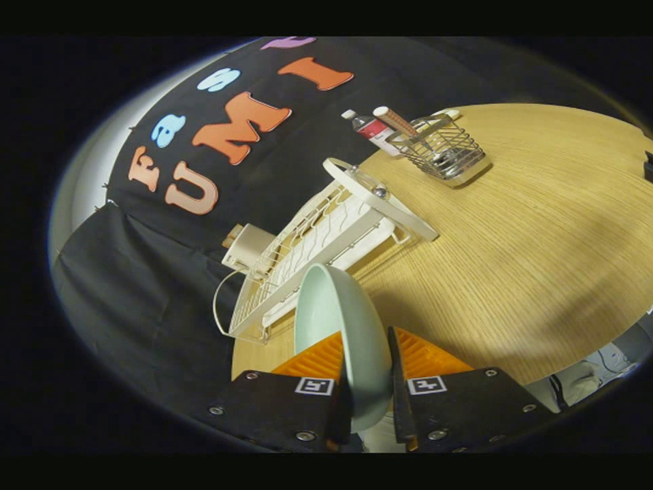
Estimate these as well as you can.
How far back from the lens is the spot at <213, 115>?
About 611 millimeters

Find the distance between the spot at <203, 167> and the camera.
About 753 millimeters

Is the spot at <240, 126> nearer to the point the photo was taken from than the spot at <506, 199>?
Nope

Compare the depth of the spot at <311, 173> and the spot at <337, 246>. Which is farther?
The spot at <311, 173>

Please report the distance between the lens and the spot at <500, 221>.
About 153 millimeters

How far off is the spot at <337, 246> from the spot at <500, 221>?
About 162 millimeters

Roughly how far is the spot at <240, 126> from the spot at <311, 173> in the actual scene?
About 346 millimeters

